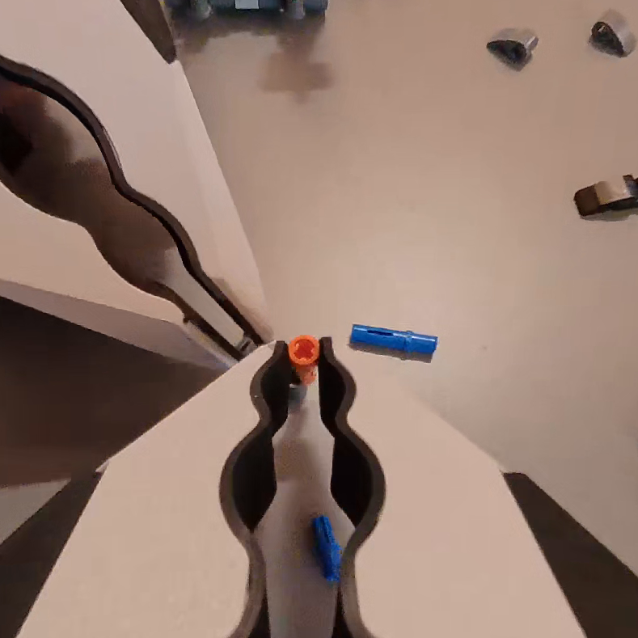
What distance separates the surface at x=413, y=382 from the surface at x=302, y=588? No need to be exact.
~6 cm
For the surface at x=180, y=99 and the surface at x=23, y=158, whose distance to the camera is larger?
The surface at x=23, y=158
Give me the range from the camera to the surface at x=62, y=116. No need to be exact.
~22 cm
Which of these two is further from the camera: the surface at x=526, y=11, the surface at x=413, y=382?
The surface at x=526, y=11
